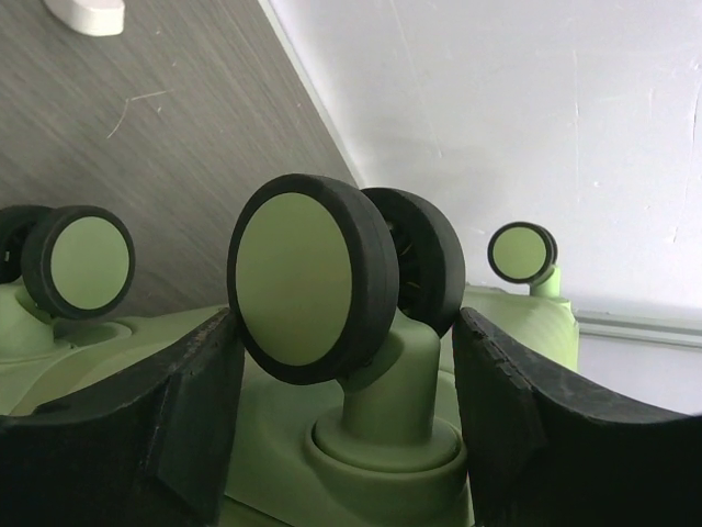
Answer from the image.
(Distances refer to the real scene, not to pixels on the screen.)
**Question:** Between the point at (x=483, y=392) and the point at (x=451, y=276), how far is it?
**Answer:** Best guess: 38 millimetres.

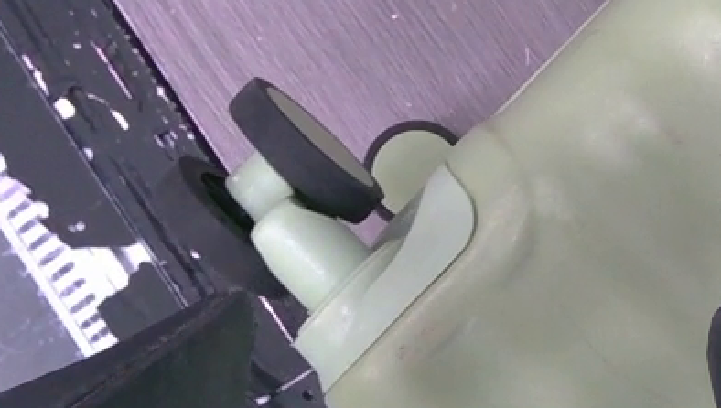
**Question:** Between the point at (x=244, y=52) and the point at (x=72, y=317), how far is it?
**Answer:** Best guess: 185 millimetres.

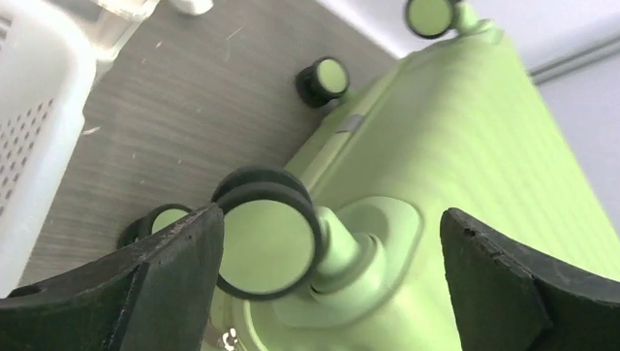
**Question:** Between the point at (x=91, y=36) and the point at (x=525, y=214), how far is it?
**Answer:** Best guess: 370 millimetres.

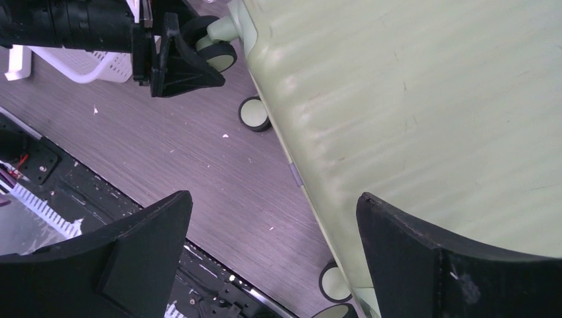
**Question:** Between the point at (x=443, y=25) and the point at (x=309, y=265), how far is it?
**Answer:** Best guess: 378 millimetres.

